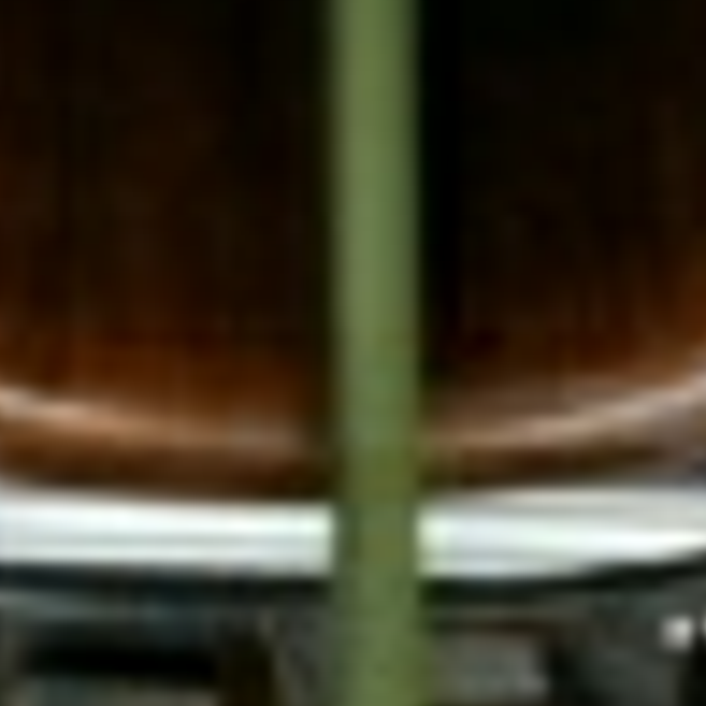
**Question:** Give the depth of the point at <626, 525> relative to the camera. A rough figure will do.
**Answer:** Around 26 inches.

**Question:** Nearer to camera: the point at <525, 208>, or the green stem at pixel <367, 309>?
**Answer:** The green stem at pixel <367, 309>, it seems.

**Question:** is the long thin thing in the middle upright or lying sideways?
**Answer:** it's upright, running from the top to the bottom of the view.

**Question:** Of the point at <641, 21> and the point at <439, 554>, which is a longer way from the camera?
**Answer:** The more distant is the point at <439, 554>.

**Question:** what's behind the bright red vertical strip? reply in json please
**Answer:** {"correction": "the vertical strip is green, not red", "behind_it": "a dark brown curved surface with a pale band below it"}

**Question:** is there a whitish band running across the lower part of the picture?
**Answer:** yes, there is

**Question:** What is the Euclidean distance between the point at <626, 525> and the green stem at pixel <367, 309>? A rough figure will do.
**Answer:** It's about 23 inches.

